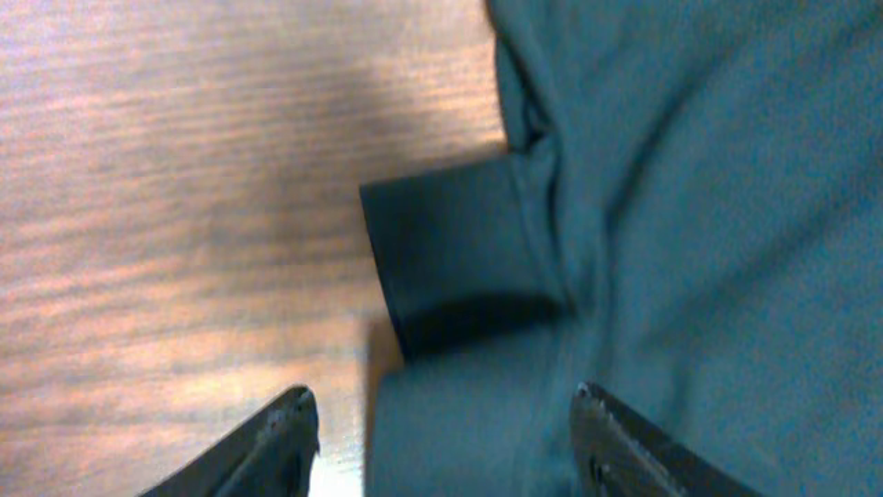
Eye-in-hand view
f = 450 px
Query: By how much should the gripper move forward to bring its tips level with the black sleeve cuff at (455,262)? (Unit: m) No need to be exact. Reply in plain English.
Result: Moving straight along its axis, the tool tip reaches the level of the black sleeve cuff at (455,262) after 0.10 m.
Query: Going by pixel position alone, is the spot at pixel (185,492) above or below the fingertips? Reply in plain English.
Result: In the camera image, the spot at pixel (185,492) is below the fingertips.
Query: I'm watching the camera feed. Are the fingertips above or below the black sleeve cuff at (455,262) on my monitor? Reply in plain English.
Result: In the image, the fingertips are below the black sleeve cuff at (455,262).
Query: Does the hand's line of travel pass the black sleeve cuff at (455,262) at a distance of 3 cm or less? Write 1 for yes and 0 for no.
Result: 1
